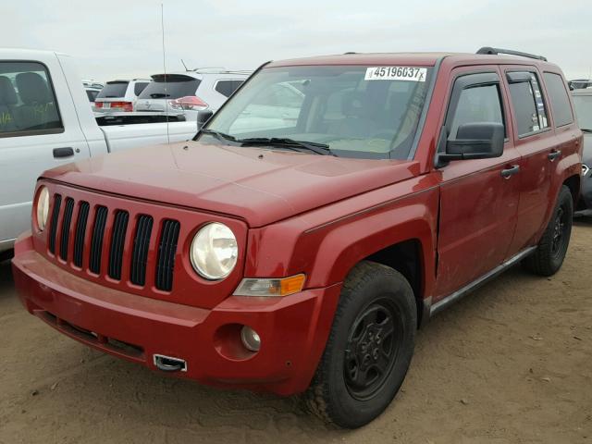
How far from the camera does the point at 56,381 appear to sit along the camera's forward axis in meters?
3.35

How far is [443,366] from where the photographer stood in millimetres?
3607

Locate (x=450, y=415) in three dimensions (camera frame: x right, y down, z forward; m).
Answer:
(0.79, 0.98, 3.07)

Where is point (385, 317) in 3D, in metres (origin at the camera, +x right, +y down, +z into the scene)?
(0.45, 0.48, 3.05)

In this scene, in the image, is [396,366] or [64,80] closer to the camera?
[396,366]

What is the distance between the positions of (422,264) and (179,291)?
134 cm

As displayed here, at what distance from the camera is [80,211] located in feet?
9.29

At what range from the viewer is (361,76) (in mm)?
3674

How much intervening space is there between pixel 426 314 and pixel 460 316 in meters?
1.18

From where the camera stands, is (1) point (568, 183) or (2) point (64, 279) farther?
(1) point (568, 183)

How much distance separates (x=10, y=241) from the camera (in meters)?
4.52

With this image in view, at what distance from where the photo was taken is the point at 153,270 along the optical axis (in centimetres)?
251

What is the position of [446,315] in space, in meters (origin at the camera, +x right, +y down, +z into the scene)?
(1.10, 0.69, 4.41)

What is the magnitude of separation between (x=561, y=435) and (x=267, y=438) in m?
1.42

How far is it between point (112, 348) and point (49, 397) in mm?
809

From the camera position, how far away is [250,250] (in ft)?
7.76

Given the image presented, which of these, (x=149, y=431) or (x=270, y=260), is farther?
(x=149, y=431)

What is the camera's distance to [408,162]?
315 cm

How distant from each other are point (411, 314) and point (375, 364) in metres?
0.32

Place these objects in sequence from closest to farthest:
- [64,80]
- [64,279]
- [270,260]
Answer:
[270,260]
[64,279]
[64,80]

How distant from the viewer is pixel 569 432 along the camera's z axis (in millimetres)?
2949

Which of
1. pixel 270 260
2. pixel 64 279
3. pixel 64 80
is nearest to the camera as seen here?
pixel 270 260

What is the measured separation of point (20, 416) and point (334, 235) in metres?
1.84
